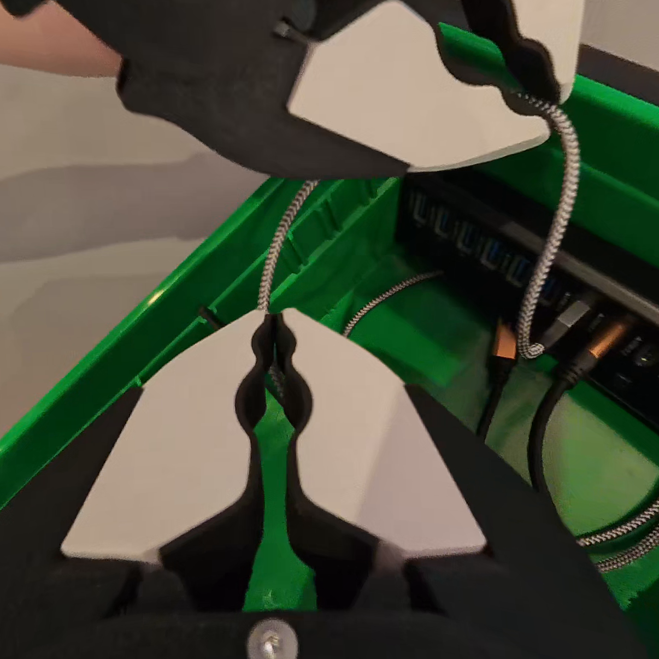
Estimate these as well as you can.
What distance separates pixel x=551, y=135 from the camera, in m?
0.170

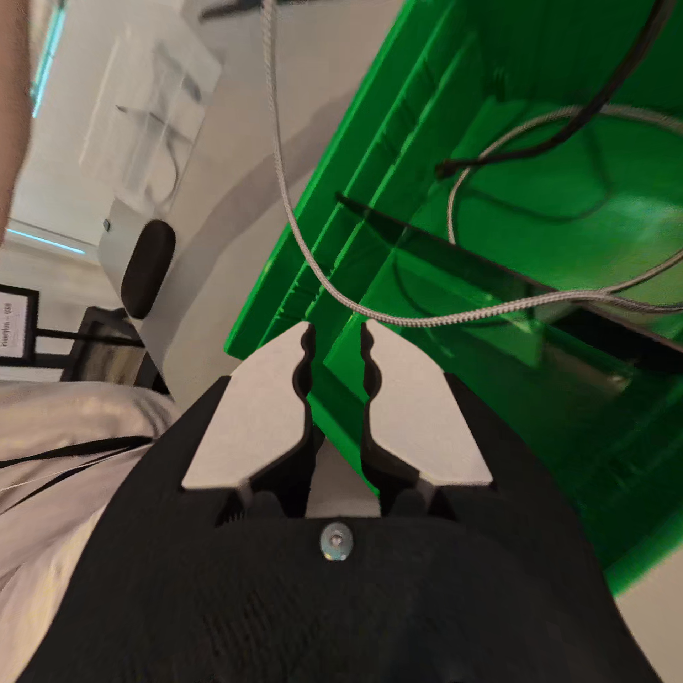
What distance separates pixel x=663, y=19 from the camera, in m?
0.088

